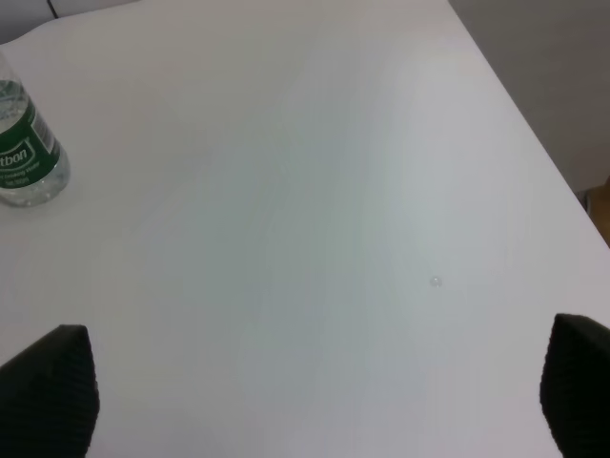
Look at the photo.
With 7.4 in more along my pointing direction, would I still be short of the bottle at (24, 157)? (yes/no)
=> yes
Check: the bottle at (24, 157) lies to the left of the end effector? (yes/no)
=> yes
